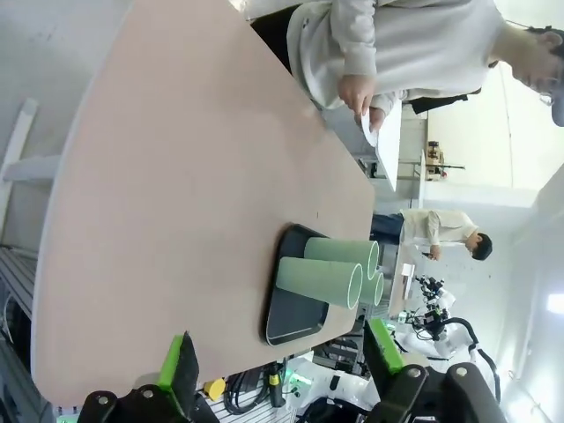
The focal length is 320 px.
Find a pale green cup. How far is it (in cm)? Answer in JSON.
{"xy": [333, 282], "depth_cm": 55.3}
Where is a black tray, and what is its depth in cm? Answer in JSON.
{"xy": [294, 316], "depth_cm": 72.8}
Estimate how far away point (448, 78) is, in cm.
71.1
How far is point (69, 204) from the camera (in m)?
0.27
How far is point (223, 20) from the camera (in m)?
0.42
